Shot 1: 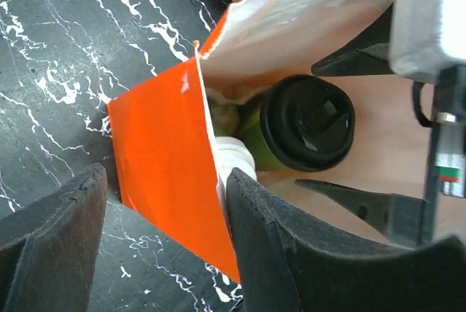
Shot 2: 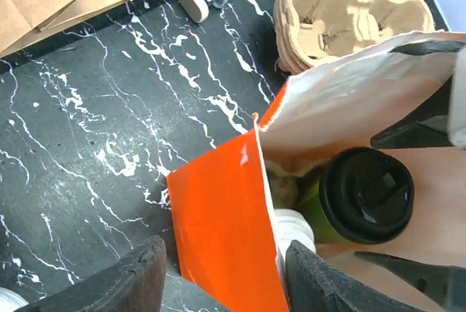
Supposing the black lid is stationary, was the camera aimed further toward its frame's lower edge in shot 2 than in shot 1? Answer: No.
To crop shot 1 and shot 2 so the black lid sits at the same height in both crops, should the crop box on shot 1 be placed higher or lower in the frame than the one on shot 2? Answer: Higher.
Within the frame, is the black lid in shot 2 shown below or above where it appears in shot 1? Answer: Below.
